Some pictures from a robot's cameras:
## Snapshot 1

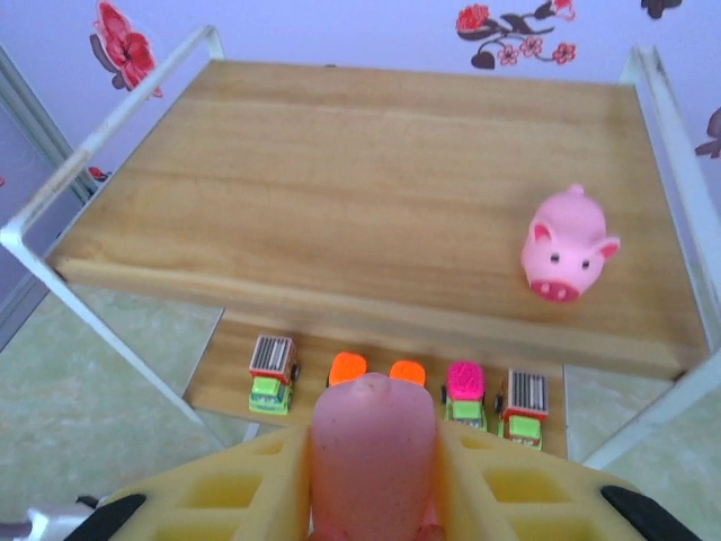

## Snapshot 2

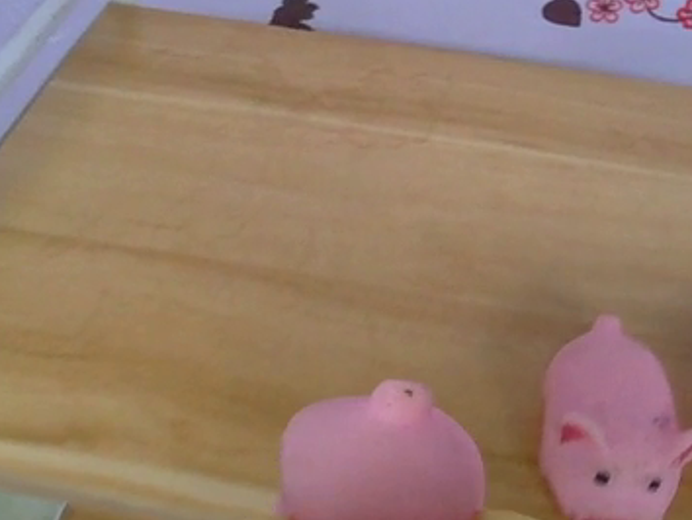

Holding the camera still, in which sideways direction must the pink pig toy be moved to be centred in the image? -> left
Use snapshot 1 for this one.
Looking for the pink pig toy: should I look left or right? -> right
